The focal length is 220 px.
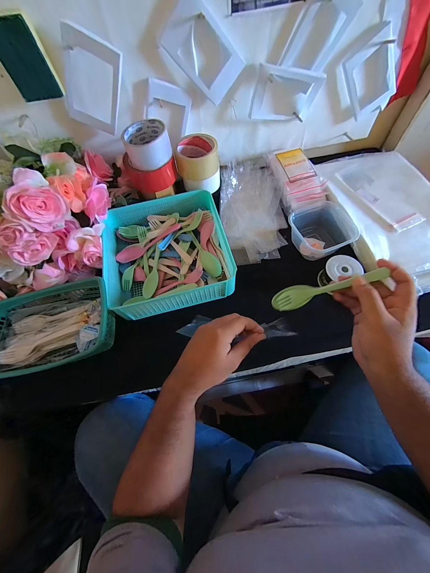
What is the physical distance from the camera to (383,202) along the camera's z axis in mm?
518

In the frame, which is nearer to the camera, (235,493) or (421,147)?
(235,493)

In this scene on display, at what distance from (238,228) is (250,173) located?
0.554 ft

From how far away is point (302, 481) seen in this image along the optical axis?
1.023 ft

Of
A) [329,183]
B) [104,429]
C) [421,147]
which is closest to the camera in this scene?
[104,429]

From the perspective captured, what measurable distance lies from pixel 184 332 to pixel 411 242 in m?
0.506

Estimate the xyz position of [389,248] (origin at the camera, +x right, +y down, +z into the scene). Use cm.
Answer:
(37.2, -8.1, 47.6)

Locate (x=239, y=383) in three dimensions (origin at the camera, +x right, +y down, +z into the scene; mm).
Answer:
(97, 379, 873)

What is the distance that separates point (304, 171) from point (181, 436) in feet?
1.975

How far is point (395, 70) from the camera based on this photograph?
1.613 feet

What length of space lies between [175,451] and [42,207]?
1.380 ft

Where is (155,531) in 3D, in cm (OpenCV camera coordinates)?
(-7.1, 29.3, 26.8)

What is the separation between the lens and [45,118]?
18.52 inches

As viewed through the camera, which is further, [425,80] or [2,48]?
[425,80]

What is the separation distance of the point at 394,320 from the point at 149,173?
485 millimetres

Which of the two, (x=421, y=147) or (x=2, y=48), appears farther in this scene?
(x=421, y=147)

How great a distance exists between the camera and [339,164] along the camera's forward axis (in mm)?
586

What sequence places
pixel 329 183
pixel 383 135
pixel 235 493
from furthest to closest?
pixel 383 135, pixel 329 183, pixel 235 493

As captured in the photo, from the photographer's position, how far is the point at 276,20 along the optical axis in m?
0.398

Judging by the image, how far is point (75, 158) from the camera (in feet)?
1.441

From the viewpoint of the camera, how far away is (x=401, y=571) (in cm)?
18.7

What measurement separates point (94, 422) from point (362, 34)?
2.971 feet

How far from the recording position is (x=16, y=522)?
1.317ft
